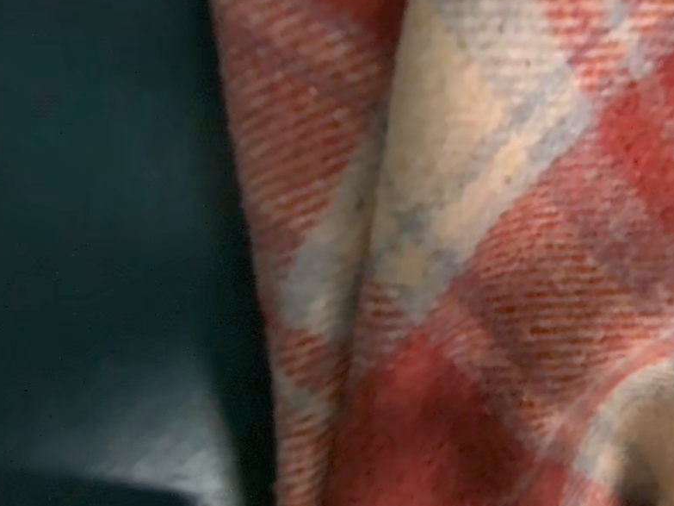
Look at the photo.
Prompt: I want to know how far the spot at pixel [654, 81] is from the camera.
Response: About 6.9 cm.

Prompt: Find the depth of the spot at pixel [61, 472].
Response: The depth is 9.7 cm.

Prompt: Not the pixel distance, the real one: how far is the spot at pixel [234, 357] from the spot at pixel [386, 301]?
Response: About 3.5 cm, straight-line.

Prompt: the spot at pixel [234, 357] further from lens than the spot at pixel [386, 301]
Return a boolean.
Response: true

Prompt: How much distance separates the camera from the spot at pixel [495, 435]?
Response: 8.4 cm from the camera.

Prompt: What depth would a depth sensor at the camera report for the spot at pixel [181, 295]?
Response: Roughly 10.3 cm.

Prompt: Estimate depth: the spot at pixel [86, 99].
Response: I'd say 9.5 cm.

